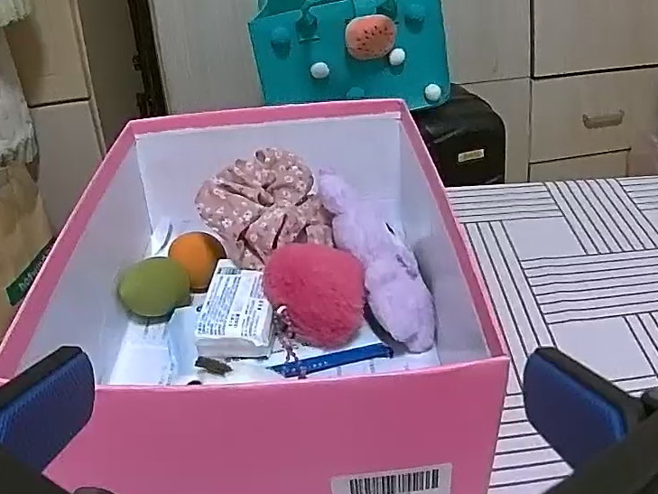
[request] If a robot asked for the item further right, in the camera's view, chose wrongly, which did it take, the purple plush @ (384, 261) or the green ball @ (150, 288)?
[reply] the green ball
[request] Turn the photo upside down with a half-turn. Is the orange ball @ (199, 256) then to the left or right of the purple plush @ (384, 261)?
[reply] right
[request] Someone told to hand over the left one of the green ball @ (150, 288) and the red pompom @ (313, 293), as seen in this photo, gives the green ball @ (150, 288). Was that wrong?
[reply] no
